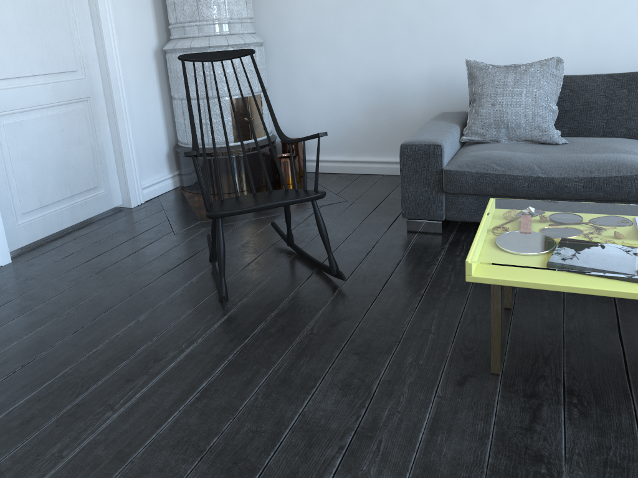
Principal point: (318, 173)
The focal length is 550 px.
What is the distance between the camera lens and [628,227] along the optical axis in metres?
10.0

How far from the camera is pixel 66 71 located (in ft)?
10.8

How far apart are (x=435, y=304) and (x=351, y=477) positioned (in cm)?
91

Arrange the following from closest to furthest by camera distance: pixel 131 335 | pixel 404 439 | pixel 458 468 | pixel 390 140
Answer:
pixel 458 468, pixel 404 439, pixel 131 335, pixel 390 140

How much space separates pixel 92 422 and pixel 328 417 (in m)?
0.69

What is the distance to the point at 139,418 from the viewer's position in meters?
1.60

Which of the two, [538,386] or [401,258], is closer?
[538,386]

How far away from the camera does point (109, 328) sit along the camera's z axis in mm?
2132

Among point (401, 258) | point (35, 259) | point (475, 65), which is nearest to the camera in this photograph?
point (401, 258)

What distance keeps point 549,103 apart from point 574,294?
1243 millimetres

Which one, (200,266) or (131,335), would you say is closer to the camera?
(131,335)

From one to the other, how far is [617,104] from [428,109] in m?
1.21

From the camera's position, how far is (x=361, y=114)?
13.3 feet

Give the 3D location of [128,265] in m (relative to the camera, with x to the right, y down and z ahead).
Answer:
(-0.95, 0.46, 2.74)

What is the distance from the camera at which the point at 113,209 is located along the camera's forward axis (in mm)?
3734

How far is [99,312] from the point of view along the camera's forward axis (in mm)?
2276

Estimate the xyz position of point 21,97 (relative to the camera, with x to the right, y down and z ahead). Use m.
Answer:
(-1.64, -0.42, 3.02)

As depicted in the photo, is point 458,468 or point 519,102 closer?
point 458,468

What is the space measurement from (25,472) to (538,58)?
3342 millimetres

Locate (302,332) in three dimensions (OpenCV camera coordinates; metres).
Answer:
(-0.06, 0.58, 2.00)

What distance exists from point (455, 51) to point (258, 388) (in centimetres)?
270

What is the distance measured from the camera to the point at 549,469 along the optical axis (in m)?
1.31

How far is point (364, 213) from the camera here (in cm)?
326
